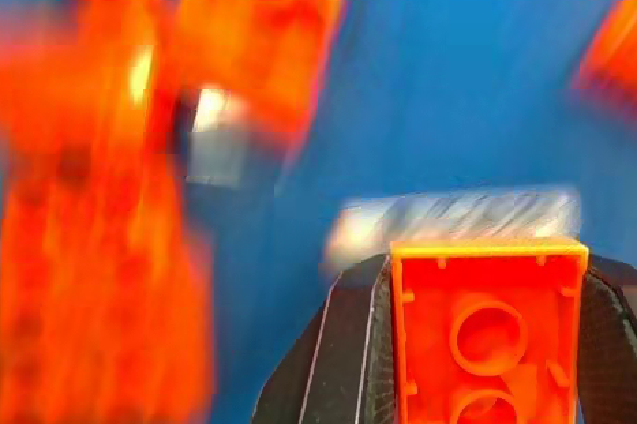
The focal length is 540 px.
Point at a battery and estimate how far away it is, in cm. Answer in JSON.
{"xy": [453, 213], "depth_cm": 11.4}
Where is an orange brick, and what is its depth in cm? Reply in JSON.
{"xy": [487, 417], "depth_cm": 9.2}
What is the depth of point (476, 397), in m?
0.09
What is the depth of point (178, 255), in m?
0.11
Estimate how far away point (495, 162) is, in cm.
12.4
